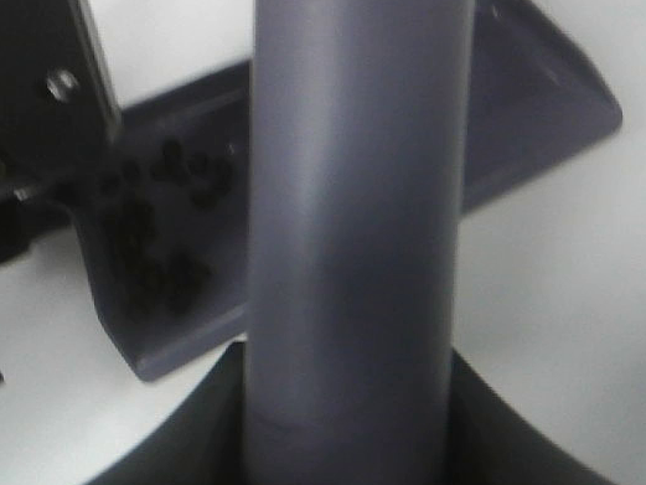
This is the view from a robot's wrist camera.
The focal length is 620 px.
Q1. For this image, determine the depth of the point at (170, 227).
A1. 10.8 in.

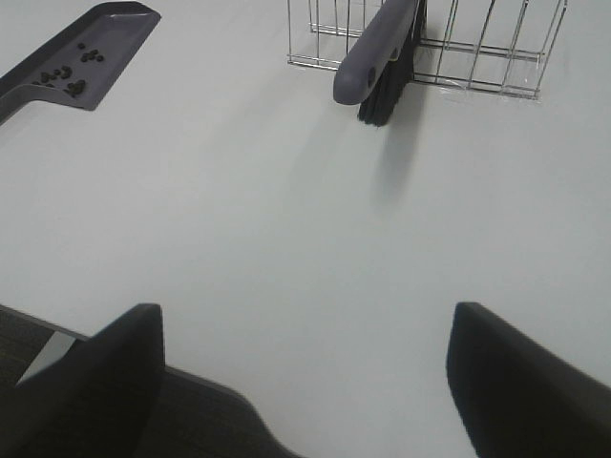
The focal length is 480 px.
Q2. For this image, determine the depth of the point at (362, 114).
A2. 20.7 in.

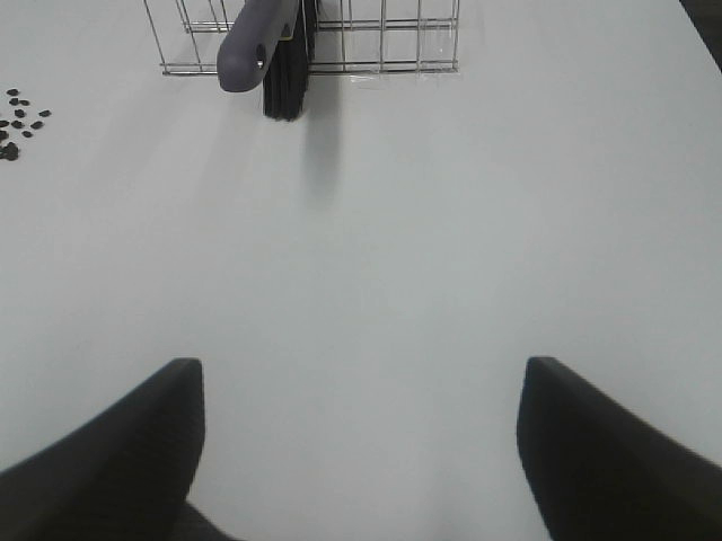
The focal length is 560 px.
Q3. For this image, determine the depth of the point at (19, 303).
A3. 15.8 in.

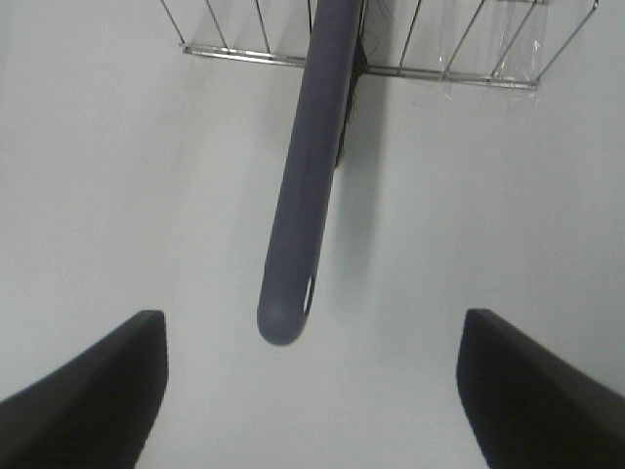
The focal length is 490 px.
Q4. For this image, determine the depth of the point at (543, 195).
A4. 15.5 in.

